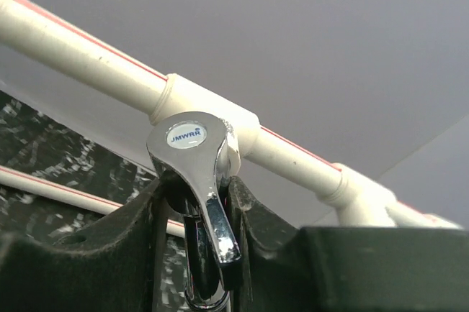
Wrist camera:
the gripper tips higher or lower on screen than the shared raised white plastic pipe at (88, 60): Lower.
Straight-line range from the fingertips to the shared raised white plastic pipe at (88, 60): 0.08 metres.
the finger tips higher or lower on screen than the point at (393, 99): Lower.
